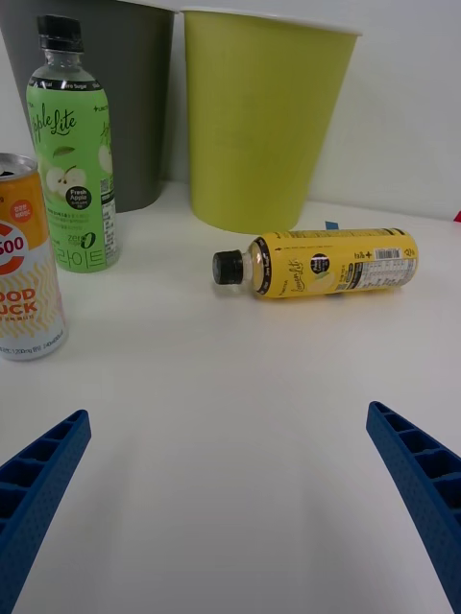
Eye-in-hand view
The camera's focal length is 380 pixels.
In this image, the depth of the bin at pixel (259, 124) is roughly 41 centimetres.
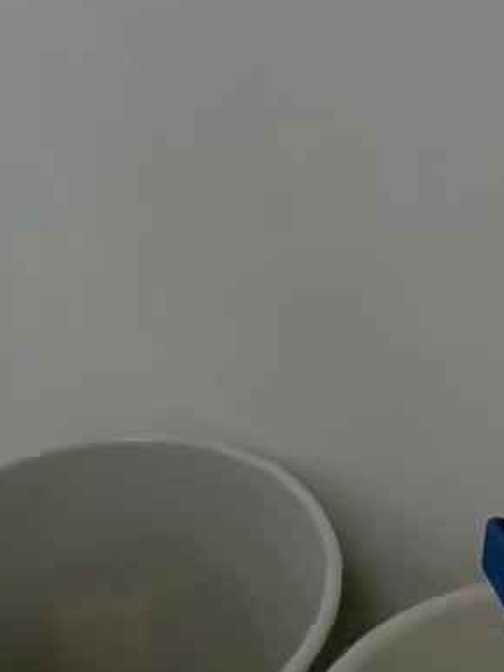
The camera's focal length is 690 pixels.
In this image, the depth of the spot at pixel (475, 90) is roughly 23 centimetres.
